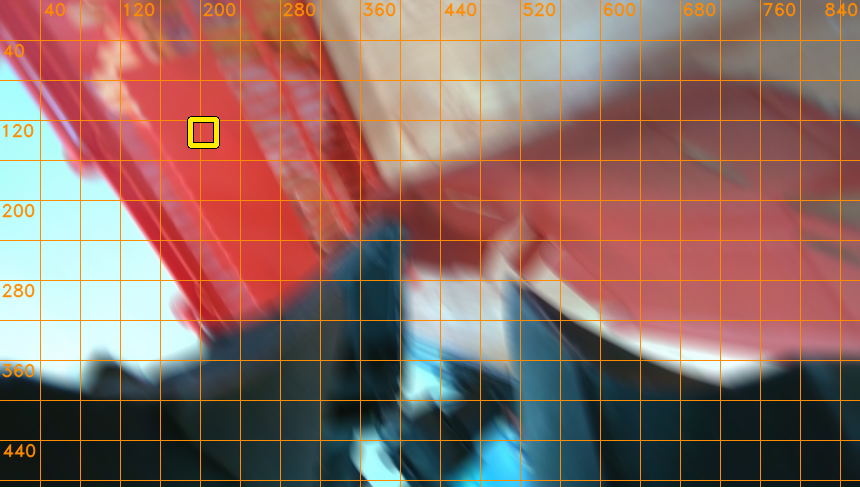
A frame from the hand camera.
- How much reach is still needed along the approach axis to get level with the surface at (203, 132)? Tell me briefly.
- The surface at (203, 132): 233 mm.
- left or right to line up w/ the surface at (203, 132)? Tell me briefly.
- Looks like left.
